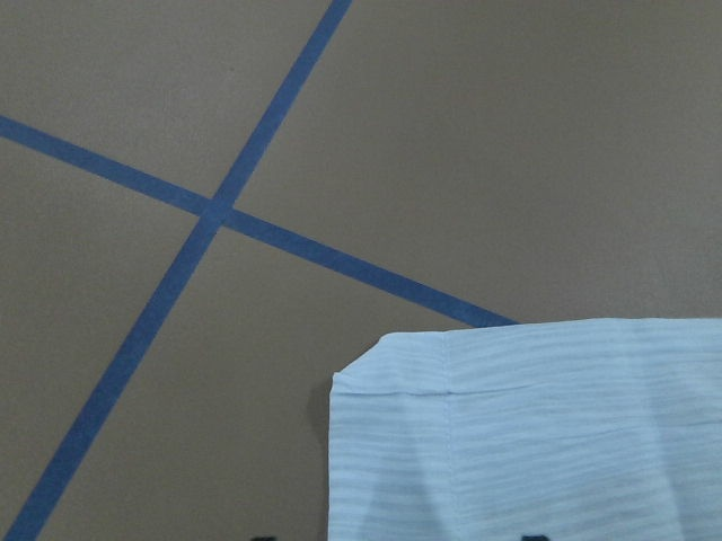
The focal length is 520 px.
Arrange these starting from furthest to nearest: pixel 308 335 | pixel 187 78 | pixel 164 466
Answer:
pixel 187 78
pixel 308 335
pixel 164 466

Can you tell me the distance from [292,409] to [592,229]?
0.17 m

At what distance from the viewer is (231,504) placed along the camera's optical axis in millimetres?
189

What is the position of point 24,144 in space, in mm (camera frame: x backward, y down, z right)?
(-239, -59, -154)

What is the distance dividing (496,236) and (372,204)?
0.06m

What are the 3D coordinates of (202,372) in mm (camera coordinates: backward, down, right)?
(-206, 39, -63)

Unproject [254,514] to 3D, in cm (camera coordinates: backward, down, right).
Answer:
(-18.8, 8.7, -3.8)

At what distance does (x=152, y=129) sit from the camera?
0.25m

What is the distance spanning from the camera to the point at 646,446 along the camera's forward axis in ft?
0.70

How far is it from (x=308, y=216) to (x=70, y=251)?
0.333ft

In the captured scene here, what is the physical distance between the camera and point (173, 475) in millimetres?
190

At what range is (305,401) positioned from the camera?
0.21m

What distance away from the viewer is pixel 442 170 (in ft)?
0.85

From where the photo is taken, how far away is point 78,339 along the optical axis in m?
0.21

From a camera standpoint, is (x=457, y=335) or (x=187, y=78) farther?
(x=187, y=78)

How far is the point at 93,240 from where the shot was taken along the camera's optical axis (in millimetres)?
224

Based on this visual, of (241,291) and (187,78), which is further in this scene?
(187,78)

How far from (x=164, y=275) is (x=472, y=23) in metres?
0.22

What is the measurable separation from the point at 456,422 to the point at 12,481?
16.3 cm

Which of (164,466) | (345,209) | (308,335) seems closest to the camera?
(164,466)

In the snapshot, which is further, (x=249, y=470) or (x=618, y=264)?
(x=618, y=264)

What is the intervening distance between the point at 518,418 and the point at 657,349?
0.07 metres

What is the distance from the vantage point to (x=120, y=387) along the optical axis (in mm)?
201
